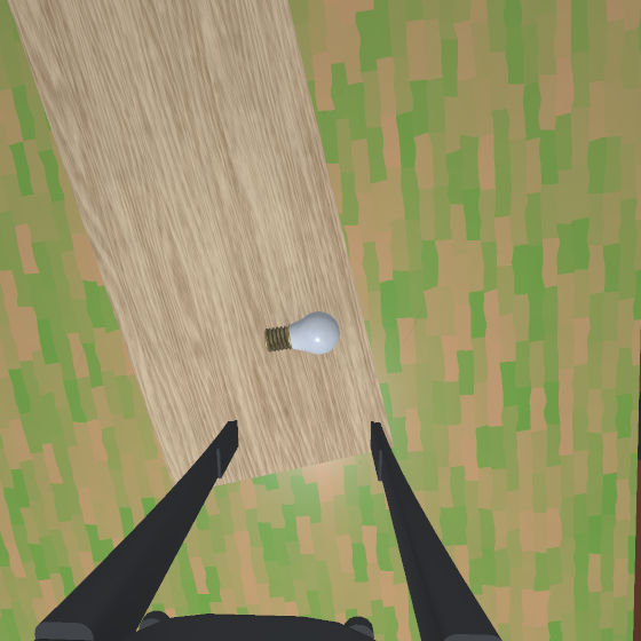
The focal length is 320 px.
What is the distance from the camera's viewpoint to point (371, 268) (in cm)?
33.9

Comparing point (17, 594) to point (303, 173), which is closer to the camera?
point (303, 173)

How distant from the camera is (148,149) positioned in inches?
12.93

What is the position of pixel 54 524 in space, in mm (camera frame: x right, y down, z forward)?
(-333, 255, 394)

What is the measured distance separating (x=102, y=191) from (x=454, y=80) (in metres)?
0.379

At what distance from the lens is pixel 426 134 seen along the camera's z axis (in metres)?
0.318

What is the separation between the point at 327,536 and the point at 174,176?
0.448 meters

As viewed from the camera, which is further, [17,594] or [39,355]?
[17,594]

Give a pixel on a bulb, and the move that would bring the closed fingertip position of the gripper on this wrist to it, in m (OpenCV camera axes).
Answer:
(305, 334), offset (-0.007, -0.040, 0.160)

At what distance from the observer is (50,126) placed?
328 millimetres

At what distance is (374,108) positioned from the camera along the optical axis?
0.317m

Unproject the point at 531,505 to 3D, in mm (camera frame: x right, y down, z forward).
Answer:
(248, 217, 371)

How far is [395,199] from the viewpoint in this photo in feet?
1.076

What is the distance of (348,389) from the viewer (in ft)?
1.174

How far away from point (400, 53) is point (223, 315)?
31.9 cm

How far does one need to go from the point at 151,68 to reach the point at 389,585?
2.102 feet

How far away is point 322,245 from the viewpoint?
33.6 cm

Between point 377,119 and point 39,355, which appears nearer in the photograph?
point 377,119
